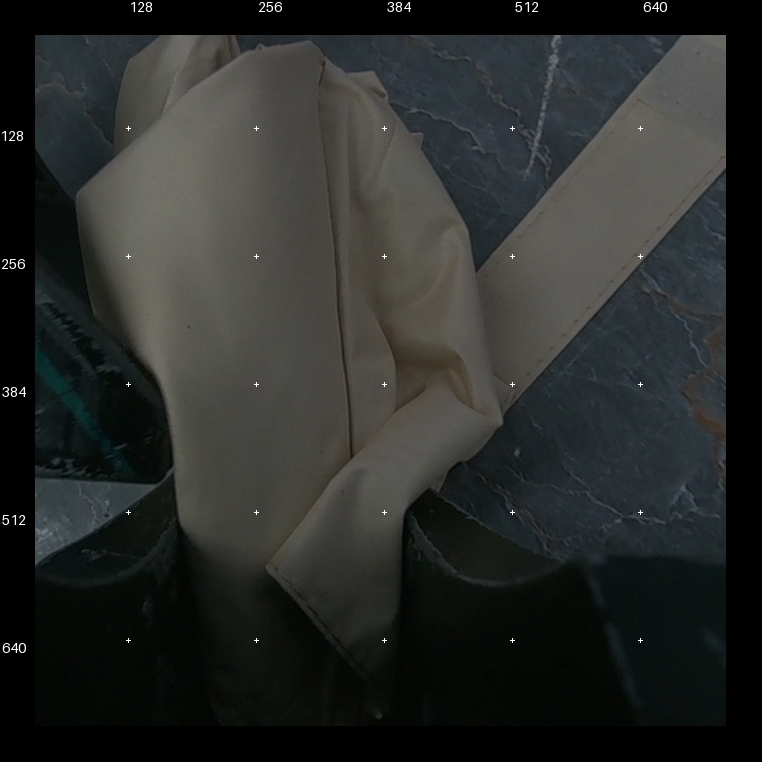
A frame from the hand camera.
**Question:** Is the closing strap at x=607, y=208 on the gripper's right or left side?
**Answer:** right

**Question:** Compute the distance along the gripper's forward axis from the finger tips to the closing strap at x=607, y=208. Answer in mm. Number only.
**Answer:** 47

